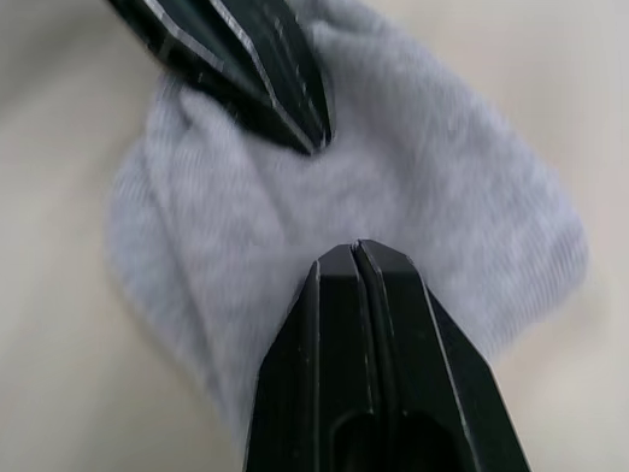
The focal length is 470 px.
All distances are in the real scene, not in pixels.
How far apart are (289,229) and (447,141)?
40 mm

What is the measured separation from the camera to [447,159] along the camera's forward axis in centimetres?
10.3

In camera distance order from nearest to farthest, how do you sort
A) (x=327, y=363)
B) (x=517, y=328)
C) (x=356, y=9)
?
(x=327, y=363)
(x=517, y=328)
(x=356, y=9)

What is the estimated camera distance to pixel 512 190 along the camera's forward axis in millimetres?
96

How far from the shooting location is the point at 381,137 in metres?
0.11

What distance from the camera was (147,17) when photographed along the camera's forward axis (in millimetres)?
109

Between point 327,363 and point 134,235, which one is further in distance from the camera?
point 134,235

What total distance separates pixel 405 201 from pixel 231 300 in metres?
0.04

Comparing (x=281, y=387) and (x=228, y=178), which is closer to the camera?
(x=281, y=387)

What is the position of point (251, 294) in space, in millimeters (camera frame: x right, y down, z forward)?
(-12, 12, 95)

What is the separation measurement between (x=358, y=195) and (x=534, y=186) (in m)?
0.04

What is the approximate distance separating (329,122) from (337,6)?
38mm

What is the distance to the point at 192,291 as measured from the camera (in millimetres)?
96

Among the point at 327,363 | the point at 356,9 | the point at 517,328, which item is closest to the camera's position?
the point at 327,363

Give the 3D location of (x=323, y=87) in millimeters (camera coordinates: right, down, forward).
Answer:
(2, -38, 120)

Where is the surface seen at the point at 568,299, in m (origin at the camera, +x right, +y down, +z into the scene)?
(0.051, 0.013, 0.093)

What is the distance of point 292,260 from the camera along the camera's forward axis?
10.1 centimetres

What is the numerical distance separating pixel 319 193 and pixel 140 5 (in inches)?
2.38

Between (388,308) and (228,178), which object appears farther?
(228,178)

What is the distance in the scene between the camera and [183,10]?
11.1cm

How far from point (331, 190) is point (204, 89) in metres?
0.04

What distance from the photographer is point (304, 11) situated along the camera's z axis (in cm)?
13.6

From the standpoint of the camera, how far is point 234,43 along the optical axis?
114 mm
